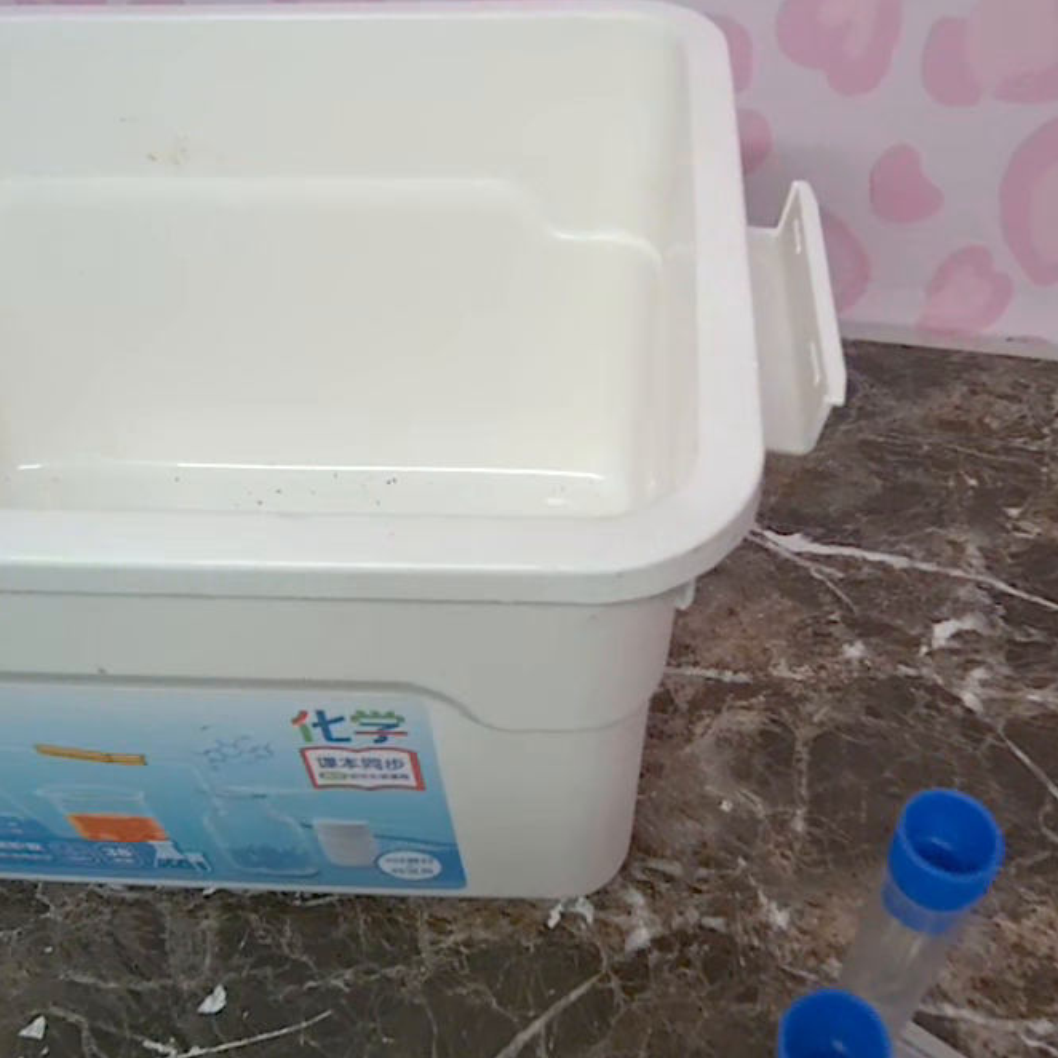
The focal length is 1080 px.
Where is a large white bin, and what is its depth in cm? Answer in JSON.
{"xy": [99, 435], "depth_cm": 45.1}
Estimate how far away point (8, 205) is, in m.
0.39
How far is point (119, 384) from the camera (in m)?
0.43
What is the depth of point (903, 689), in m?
0.39
